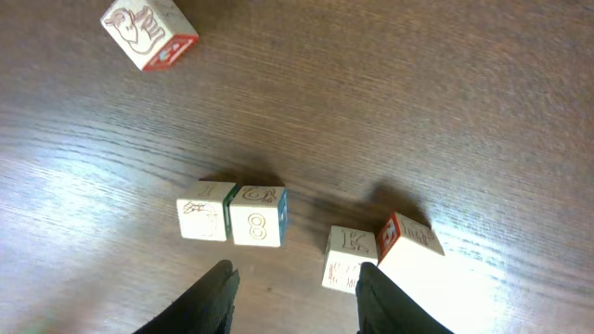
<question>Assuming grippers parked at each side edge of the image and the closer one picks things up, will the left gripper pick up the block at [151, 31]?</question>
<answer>yes</answer>
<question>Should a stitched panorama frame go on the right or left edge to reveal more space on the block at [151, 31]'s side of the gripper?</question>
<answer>left</answer>
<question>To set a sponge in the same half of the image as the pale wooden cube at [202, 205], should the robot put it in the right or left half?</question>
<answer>left</answer>
